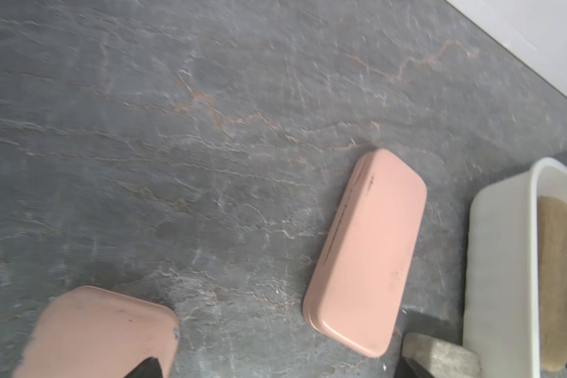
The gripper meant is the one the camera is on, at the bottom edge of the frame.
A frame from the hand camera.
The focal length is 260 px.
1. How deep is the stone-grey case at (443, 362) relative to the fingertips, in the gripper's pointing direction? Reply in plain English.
Measured along the approach axis, the fingertips are short of the stone-grey case at (443, 362) by 8.0 centimeters.
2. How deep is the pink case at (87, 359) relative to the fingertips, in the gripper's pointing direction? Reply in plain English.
Measured along the approach axis, the fingertips are short of the pink case at (87, 359) by 2.4 centimeters.
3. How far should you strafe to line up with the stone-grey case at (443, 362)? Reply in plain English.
Relative to the jaws, the side-to-side position of the stone-grey case at (443, 362) is 13.9 centimeters right.
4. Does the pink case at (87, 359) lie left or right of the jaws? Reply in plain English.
The pink case at (87, 359) lies to the gripper's left.
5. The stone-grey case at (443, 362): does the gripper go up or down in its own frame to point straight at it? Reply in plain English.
In the end effector's frame, pointing straight at the stone-grey case at (443, 362) requires the gripper to move down.
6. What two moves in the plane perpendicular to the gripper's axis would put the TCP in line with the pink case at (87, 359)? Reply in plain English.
The alignment correction needed for the pink case at (87, 359) in gripper coordinates is 9.8 centimeters left and 2.9 centimeters down.
